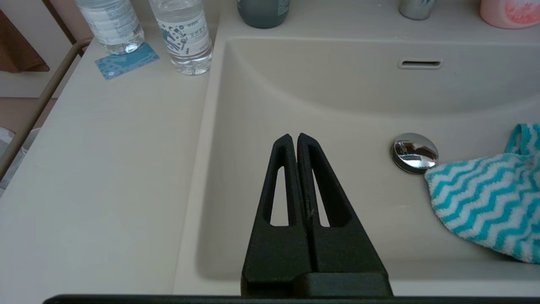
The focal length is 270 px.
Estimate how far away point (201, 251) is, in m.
0.23
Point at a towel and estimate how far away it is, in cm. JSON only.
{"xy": [484, 189], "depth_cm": 36.9}
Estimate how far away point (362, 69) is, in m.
0.42
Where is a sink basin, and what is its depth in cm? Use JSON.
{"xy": [323, 87], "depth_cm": 43.8}
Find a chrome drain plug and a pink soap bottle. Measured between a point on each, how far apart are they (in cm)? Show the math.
Chrome drain plug: pixel (413, 150), depth ≈ 42.0 cm
Pink soap bottle: pixel (508, 14), depth ≈ 38.2 cm
Offset in the image plane ≈ 22.5 cm
Depth offset = 42.0 - 38.2 = 3.8 cm
Total distance = √(offset in the image plane² + depth offset²) = √(22.5² + 3.8²) = 22.8 cm
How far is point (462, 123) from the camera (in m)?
0.45
